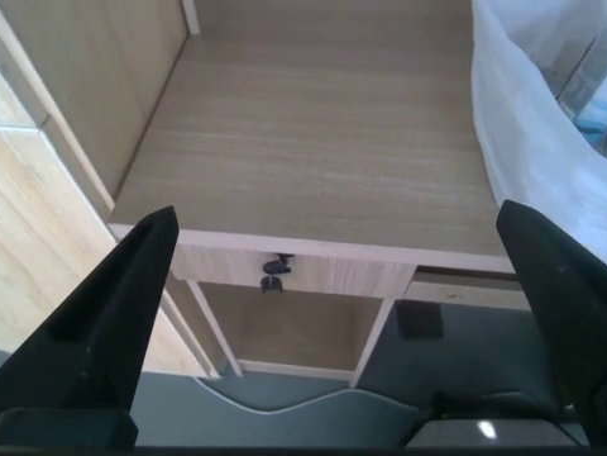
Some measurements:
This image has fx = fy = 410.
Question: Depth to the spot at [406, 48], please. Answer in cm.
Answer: 56.4 centimeters

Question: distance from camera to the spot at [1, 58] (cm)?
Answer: 27.4 centimeters

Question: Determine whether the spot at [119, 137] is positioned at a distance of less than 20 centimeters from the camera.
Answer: no

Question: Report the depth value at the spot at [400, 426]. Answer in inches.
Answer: 36.5 inches

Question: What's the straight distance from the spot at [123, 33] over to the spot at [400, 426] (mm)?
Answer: 903 millimeters

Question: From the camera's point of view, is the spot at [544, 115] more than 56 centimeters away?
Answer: no

